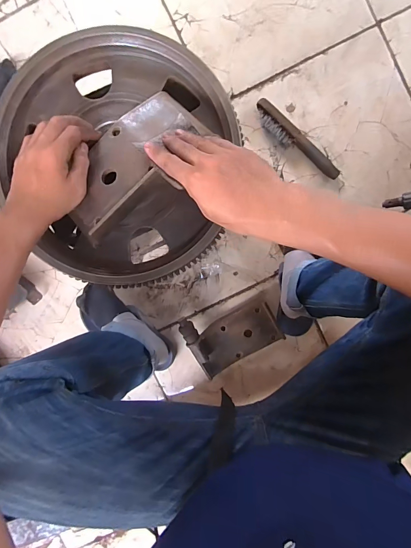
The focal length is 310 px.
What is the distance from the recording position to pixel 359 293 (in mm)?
415

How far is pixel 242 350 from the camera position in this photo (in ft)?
2.382

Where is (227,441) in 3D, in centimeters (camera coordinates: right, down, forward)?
(3.1, 22.9, 42.5)

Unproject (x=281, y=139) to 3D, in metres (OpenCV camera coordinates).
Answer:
(0.167, -0.295, 0.684)

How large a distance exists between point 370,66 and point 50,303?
911mm

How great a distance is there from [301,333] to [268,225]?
489mm

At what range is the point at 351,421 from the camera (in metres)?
0.380

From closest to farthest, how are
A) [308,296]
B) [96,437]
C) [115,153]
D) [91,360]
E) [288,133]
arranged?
[96,437], [115,153], [91,360], [308,296], [288,133]

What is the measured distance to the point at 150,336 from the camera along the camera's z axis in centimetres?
65.9

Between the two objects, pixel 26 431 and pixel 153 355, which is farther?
pixel 153 355

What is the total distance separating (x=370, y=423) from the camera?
36.6 centimetres

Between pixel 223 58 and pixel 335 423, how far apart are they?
29.60 inches

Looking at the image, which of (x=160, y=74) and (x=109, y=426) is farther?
(x=160, y=74)

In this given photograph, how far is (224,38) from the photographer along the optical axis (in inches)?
27.41

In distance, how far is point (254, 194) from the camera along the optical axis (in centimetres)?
27.5

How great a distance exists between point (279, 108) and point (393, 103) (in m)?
0.252

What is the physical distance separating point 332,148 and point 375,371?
1.787 feet

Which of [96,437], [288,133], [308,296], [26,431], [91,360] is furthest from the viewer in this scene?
[288,133]

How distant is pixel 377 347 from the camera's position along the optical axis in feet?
1.125

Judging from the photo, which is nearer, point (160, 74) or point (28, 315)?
point (160, 74)

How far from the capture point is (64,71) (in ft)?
1.303

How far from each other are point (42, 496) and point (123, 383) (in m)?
0.230

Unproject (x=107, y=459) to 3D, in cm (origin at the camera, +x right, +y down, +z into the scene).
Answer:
(-10.4, 19.8, 33.2)
